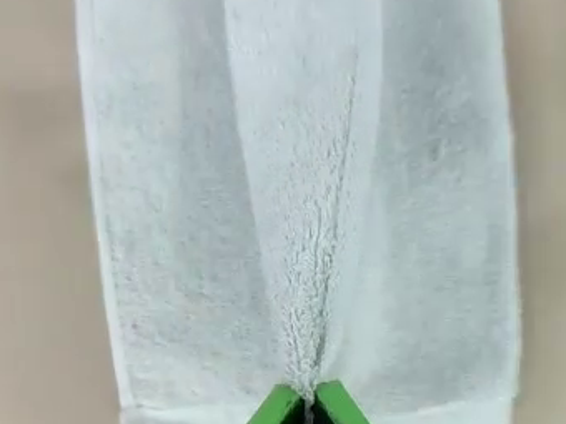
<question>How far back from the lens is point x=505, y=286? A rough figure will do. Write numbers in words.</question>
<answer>Twenty-five centimetres</answer>
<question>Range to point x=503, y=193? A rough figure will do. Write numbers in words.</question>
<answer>Twenty-four centimetres</answer>
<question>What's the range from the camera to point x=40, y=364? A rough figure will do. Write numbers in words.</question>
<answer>Twenty-seven centimetres</answer>
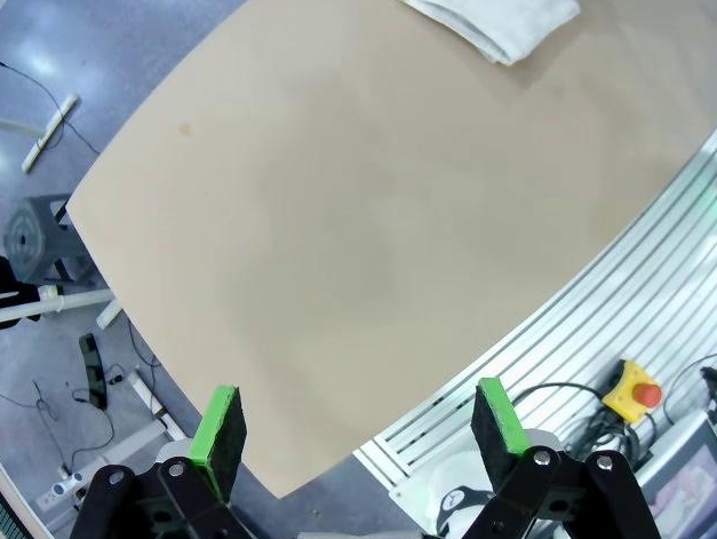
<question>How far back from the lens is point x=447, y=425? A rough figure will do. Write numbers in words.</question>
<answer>Sixty-five centimetres</answer>
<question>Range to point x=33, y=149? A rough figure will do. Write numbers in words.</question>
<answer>One hundred sixty centimetres</answer>
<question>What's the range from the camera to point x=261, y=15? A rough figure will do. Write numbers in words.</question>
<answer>Fifty-two centimetres</answer>
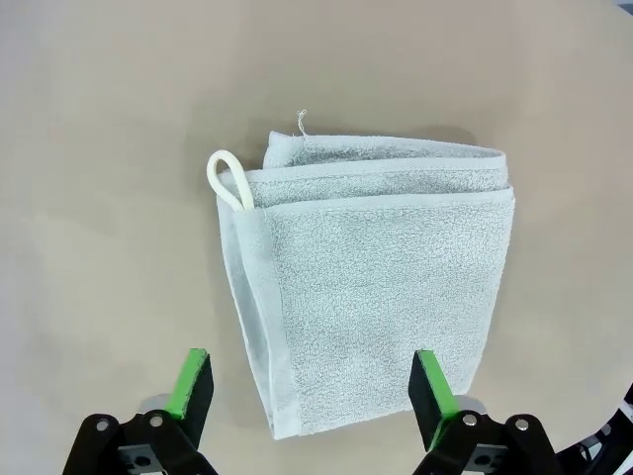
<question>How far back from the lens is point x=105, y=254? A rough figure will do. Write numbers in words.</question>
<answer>Twenty centimetres</answer>
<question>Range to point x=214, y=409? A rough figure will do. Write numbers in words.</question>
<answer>Twenty-six centimetres</answer>
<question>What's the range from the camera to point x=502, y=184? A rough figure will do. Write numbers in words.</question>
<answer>Twenty centimetres</answer>
